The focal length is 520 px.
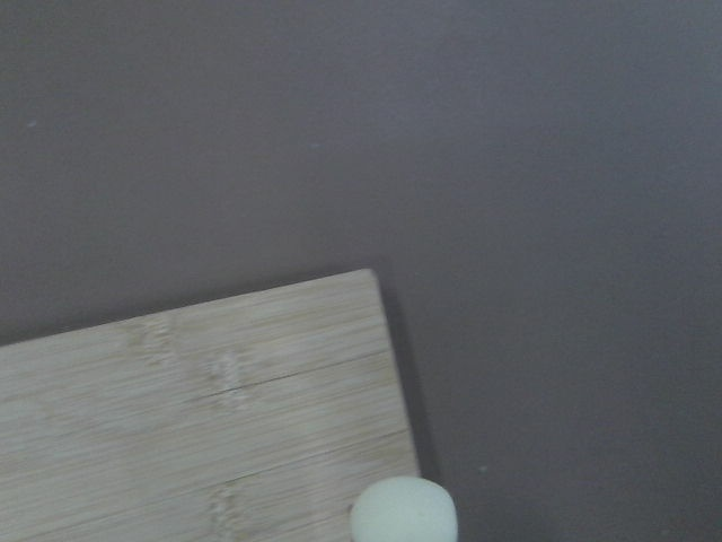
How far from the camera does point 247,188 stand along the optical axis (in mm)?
229

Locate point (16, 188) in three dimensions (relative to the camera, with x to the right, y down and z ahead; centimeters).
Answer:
(-13.9, -3.5, 21.0)

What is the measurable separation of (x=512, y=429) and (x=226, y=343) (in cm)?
13.0

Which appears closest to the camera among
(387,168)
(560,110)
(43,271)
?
(43,271)

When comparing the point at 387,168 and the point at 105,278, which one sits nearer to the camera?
the point at 105,278

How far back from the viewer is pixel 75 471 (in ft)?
0.595

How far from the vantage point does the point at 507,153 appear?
0.840 feet

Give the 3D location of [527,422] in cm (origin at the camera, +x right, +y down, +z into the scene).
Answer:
(7.4, 6.7, 23.5)

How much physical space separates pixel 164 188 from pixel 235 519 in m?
0.134

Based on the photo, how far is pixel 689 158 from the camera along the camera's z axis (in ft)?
0.907

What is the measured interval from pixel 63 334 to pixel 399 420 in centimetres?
12.9

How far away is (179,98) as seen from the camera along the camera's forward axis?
0.754 feet

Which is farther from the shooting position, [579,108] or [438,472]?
[579,108]

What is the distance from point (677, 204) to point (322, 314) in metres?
0.196

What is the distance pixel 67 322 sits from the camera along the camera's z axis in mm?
205

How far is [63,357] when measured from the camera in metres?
0.187

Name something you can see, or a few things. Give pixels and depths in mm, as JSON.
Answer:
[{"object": "bun", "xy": [403, 515], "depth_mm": 163}]

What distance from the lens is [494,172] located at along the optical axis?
253 millimetres
